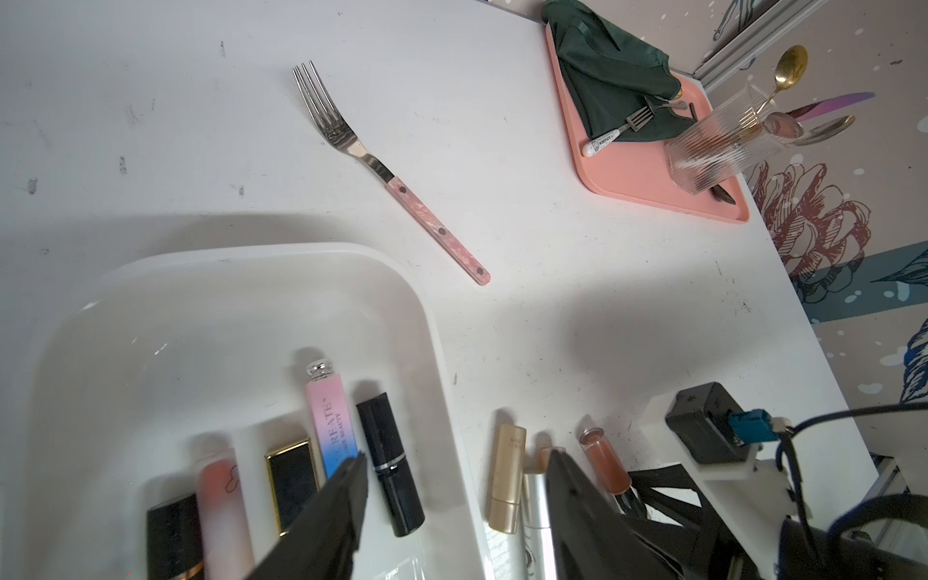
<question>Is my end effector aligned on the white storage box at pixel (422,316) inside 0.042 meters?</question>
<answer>yes</answer>
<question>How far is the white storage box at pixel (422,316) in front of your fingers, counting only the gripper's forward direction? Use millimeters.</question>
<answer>100 millimeters</answer>
